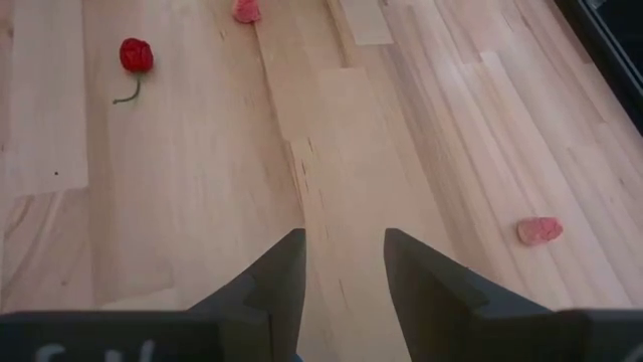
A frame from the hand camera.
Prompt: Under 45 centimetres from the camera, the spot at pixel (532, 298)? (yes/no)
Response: yes

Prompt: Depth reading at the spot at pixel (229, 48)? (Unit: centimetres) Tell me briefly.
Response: About 28.4 centimetres from the camera.

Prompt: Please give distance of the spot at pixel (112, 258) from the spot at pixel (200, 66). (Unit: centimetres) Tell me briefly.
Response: It's about 16.3 centimetres.

